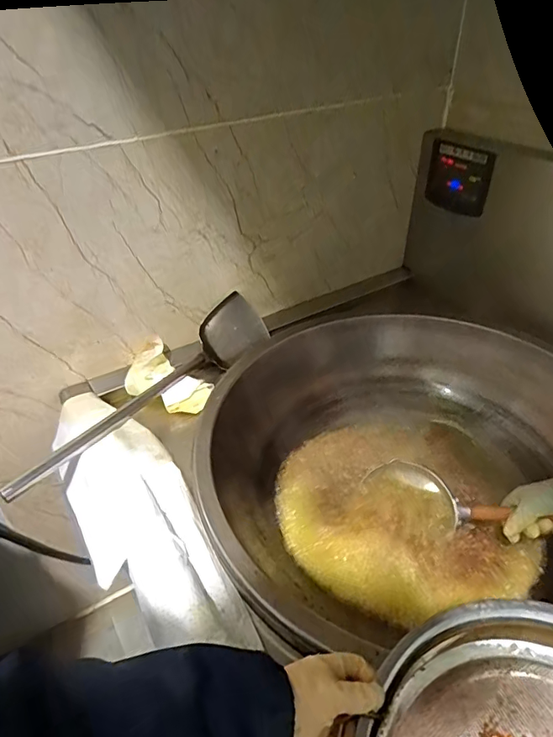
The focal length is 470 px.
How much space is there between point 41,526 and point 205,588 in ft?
2.076

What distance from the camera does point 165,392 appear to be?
3.016 ft

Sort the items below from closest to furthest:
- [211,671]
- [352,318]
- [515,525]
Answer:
[211,671]
[515,525]
[352,318]

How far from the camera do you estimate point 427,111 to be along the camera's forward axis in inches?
40.55

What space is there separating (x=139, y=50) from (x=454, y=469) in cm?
89.3

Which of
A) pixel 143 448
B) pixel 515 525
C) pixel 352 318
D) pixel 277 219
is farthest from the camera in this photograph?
pixel 352 318

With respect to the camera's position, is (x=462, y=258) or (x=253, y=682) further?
(x=462, y=258)

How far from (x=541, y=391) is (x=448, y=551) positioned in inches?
15.65

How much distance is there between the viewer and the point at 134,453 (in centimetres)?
81.7

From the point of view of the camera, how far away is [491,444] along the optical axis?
39.14 inches

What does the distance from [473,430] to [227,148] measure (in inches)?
29.63

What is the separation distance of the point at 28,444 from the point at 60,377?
0.169 meters

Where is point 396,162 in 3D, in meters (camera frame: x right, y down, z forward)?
(0.274, -0.472, 1.074)

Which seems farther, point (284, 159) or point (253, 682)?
point (284, 159)

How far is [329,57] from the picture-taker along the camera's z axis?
2.708ft

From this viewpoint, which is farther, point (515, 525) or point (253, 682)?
point (515, 525)

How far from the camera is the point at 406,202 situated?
1150 millimetres

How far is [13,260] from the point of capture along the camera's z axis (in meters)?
0.800

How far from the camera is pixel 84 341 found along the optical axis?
0.938 meters

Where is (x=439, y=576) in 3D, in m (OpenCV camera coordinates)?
(0.260, 0.332, 0.750)

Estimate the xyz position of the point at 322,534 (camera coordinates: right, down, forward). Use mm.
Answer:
(79, 286, 809)

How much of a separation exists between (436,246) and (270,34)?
24.46 inches

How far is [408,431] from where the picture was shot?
103.6 centimetres
